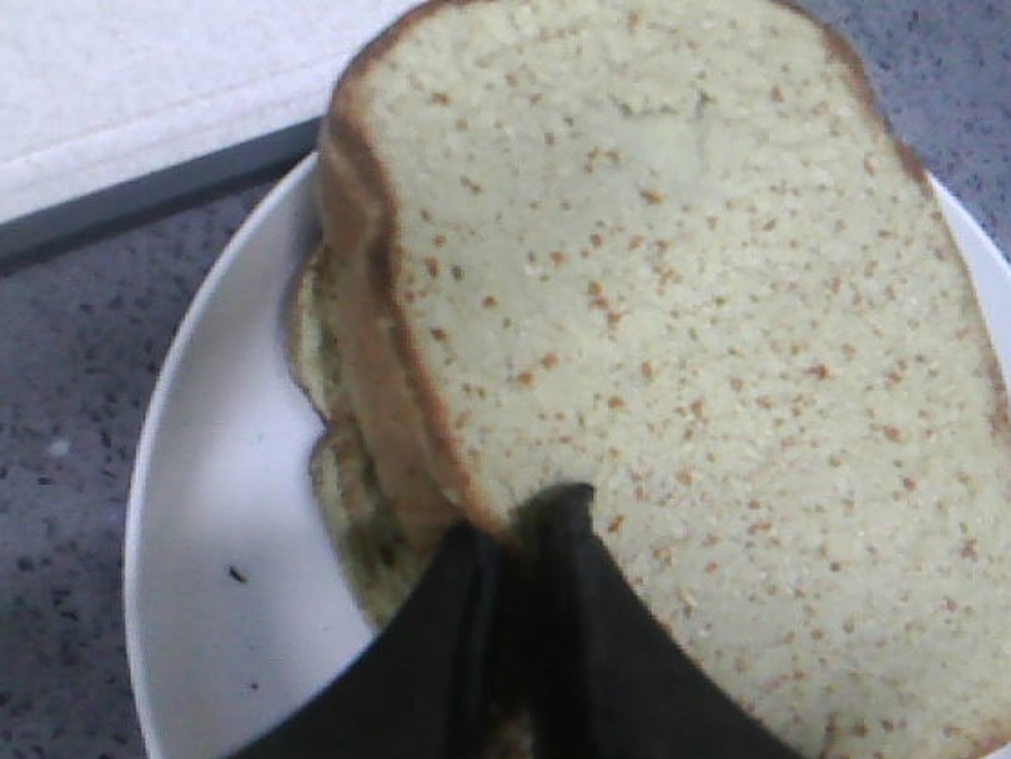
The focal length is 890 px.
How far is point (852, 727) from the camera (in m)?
0.135
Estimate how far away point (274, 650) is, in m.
0.144
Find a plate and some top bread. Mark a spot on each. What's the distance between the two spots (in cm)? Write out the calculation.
Plate: pixel (245, 618), depth ≈ 14.3 cm
Top bread: pixel (645, 258), depth ≈ 13.5 cm
Offset across the image ≈ 8.4 cm
Depth offset = 14.3 - 13.5 = 0.8 cm
Total distance = sqrt(offset across the image^2 + depth offset^2) = sqrt(8.4^2 + 0.8^2) = 8.4 cm
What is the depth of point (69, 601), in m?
0.141
